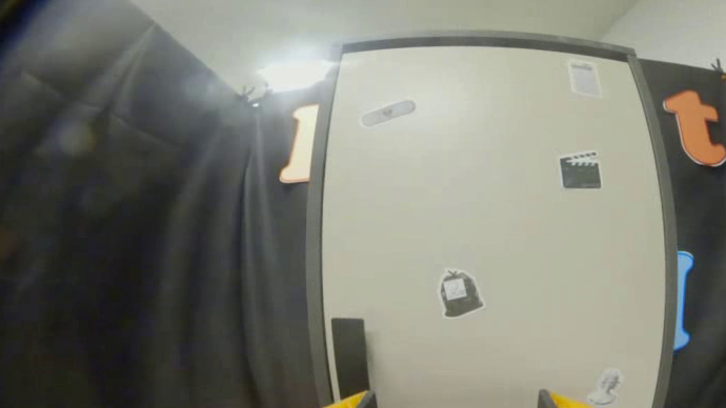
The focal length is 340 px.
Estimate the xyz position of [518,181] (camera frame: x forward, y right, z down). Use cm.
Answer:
(26.5, 12.6, -2.4)

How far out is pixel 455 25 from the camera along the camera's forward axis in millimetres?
1674

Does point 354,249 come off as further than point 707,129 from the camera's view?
No

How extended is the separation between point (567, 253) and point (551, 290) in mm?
38

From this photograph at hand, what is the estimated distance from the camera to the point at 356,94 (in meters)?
0.326

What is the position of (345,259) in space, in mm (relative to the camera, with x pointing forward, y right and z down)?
(285, -15, 52)

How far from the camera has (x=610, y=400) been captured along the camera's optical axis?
0.194m

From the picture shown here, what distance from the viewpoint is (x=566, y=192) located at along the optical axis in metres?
0.252

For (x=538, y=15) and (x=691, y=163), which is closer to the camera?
(x=691, y=163)

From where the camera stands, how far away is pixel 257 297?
947mm

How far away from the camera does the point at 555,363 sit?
0.718 ft

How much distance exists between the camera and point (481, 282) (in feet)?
0.827

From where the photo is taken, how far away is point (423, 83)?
0.310 metres

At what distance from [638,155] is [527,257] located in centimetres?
16.0

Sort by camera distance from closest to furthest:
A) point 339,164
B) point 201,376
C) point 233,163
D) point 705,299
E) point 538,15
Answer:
1. point 339,164
2. point 705,299
3. point 201,376
4. point 233,163
5. point 538,15

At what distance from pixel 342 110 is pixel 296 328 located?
0.758 meters

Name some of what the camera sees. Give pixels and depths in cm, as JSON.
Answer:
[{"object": "closed shoe cabinet door", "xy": [490, 286], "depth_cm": 24.9}]

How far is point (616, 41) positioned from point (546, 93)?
1777mm
